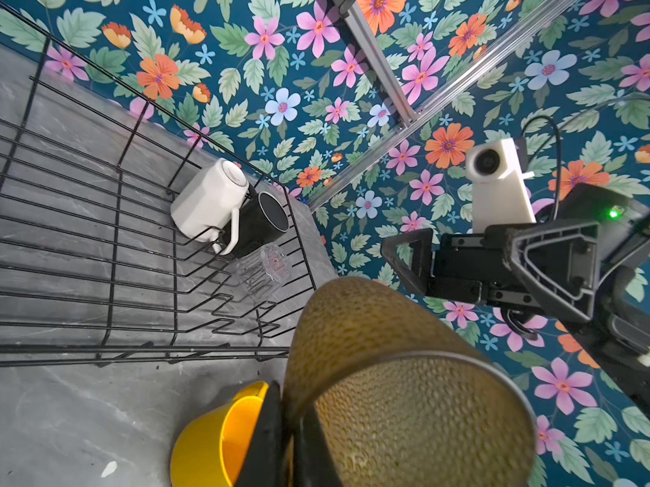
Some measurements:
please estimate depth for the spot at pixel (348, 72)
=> about 65.6 centimetres
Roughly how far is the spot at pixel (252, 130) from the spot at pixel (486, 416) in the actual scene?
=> about 69.3 centimetres
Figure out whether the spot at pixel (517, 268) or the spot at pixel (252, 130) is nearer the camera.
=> the spot at pixel (517, 268)
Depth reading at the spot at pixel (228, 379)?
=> about 37.4 centimetres
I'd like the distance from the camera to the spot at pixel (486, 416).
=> about 9.8 centimetres
